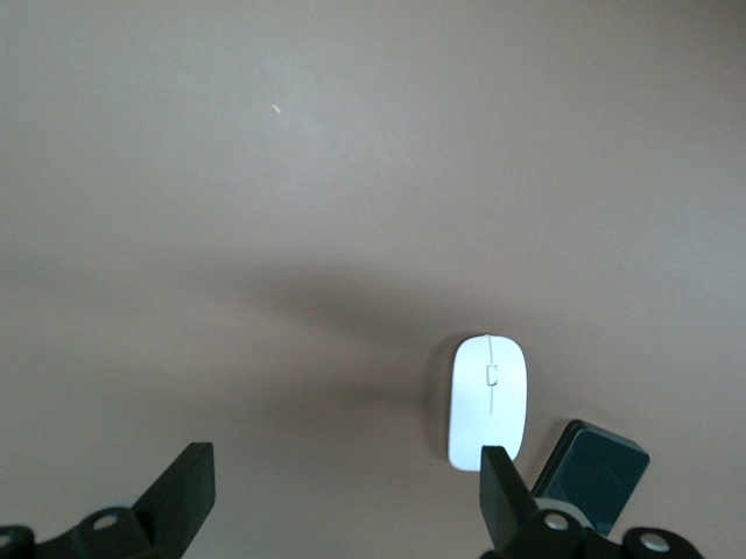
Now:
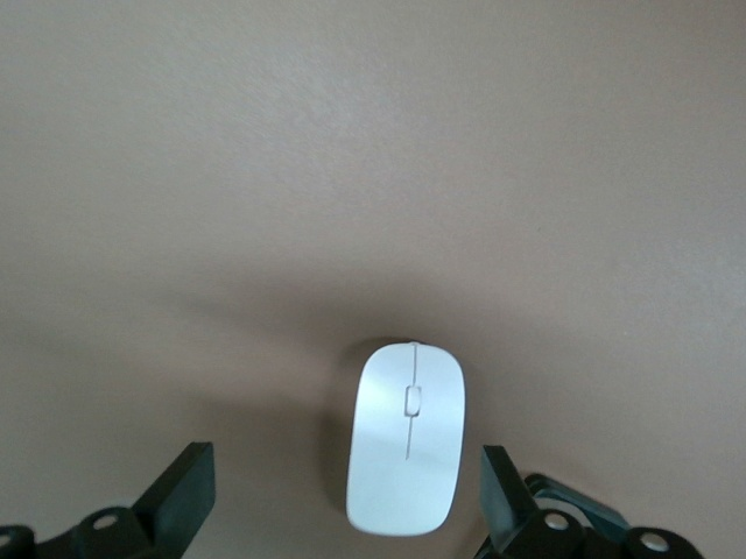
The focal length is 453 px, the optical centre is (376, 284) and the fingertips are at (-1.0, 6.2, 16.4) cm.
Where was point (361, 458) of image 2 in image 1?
[458, 416]
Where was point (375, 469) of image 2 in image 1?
[469, 423]
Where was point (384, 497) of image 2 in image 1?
[475, 443]
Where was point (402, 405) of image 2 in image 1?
[485, 379]
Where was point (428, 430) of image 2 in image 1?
[503, 394]
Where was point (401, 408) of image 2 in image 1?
[484, 380]
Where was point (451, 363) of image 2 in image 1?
[515, 348]
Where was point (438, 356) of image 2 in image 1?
[506, 344]
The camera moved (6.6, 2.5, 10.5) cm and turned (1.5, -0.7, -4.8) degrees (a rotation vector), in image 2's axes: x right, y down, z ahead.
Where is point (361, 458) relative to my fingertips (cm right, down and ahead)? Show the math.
Match in image 1: (458, 416)
Lens distortion: small
With the camera's turn undone = (458, 416) rotated by (-1.5, 0.7, 4.8) degrees = (452, 436)
Shift in x = 452 - 361 = 91 px
Pixels from centre = 452 - 376 = 76 px
Depth = (focal length * move right - pixels from centre * move ahead) / shift = (453 * 6.6 - 76 * 10.5) / 91 = (2989.8 - 798) / 91 = 2191.8 / 91 = 24.1 cm
Right of the camera = (x - centre x) * depth / focal length = (361 - 376) * 24.1 / 453 = -0.8 cm
Down from the camera = (y - centre y) * depth / focal length = (458 - 284) * 24.1 / 453 = 9.3 cm
Offset = (right, down, depth) - fingertips = (-0.8, 9.3, 24.1) - (-1.0, 6.2, 16.4) = (0.2, 3.1, 7.7) cm
Between the fingers? no
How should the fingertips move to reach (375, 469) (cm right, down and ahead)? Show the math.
Match in image 1: (469, 423)
Lens distortion: small
With the camera's turn undone = (469, 423) rotated by (-1.5, 0.7, 4.8) degrees = (463, 444)
Shift in x = 463 - 375 = 88 px
Pixels from centre = 463 - 376 = 87 px
Depth = (focal length * move right - pixels from centre * move ahead) / shift = (453 * 6.6 - 87 * 10.5) / 88 = (2989.8 - 913.5) / 88 = 2076.3 / 88 = 23.6 cm
Right of the camera = (x - centre x) * depth / focal length = (375 - 376) * 23.6 / 453 = -0.1 cm
Down from the camera = (y - centre y) * depth / focal length = (469 - 284) * 23.6 / 453 = 9.6 cm
Offset = (right, down, depth) - fingertips = (-0.1, 9.6, 23.6) - (-1.0, 6.2, 16.4) = (0.9, 3.4, 7.2) cm
Between the fingers? no
